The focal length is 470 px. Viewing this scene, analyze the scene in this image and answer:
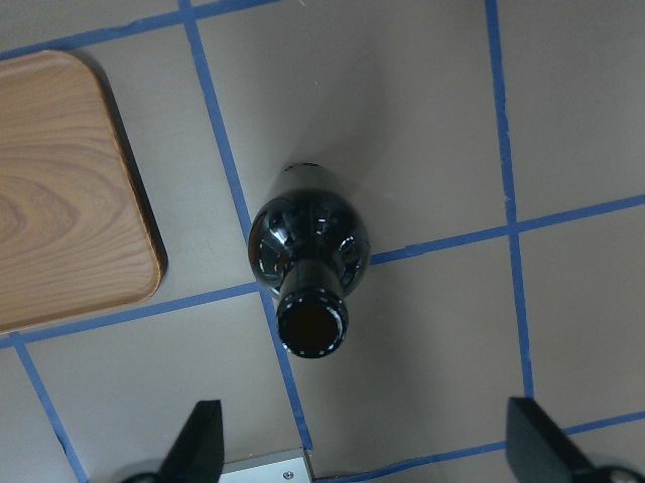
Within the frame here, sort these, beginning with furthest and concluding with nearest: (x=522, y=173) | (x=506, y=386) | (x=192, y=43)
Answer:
(x=506, y=386) → (x=522, y=173) → (x=192, y=43)

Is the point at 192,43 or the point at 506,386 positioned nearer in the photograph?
the point at 192,43

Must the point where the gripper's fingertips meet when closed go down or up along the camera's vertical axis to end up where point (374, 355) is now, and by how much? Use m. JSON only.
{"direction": "down", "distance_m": 0.056}

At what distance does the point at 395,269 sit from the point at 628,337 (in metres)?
0.26

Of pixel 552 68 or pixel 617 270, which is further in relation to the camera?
pixel 617 270

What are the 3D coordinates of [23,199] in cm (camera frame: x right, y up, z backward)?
(-26.3, 3.8, -40.6)

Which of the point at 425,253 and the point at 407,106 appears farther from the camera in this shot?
the point at 425,253

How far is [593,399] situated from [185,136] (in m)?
0.49

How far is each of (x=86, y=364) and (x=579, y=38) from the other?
0.54 meters

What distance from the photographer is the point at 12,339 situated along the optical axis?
0.45 m

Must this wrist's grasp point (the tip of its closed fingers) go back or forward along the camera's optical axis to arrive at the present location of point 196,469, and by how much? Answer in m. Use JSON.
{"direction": "back", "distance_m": 0.041}

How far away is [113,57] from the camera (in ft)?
1.24

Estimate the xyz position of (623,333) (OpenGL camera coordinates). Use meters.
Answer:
(0.307, -0.093, -0.480)

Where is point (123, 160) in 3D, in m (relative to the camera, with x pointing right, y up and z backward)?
(-0.170, 0.070, -0.394)

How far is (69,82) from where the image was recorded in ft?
1.25

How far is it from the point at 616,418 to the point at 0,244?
64.7 centimetres

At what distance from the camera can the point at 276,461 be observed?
49.1cm

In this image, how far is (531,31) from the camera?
1.277ft

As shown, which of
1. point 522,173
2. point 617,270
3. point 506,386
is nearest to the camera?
point 522,173

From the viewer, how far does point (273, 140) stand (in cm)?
40.5

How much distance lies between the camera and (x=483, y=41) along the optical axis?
0.39 meters

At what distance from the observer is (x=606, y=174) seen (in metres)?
0.43

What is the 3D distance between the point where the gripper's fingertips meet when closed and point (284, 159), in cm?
28.6

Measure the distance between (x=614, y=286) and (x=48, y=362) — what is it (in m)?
0.56

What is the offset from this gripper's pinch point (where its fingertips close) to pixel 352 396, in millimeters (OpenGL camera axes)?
(16, -103, -326)

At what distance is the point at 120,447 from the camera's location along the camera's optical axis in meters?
0.49

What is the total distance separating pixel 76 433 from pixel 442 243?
420 mm
